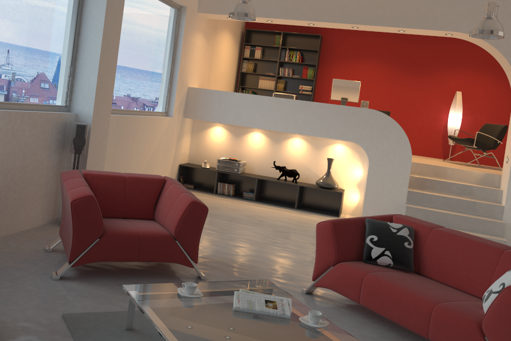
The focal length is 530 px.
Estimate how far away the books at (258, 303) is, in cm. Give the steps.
Edges: (233, 299), (291, 307)
Real size ~ 36.5 cm
Apparent size = sqrt((291 - 233)**2 + (307 - 299)**2) = 59 px
Depth = focal length * real size / apparent size = 530 * 36.5 / 59 = 327.9 cm
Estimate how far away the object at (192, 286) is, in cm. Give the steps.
Edges: (177, 292), (201, 292)
Real size ~ 15.0 cm
Apparent size = 201 - 177 = 24 px
Depth = focal length * real size / apparent size = 530 * 15.0 / 24 = 331.2 cm
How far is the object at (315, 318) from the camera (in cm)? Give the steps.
Edges: (300, 316), (328, 322)
Real size ~ 17.2 cm
Apparent size = sqrt((328 - 300)**2 + (322 - 316)**2) = 29 px
Depth = focal length * real size / apparent size = 530 * 17.2 / 29 = 314.3 cm
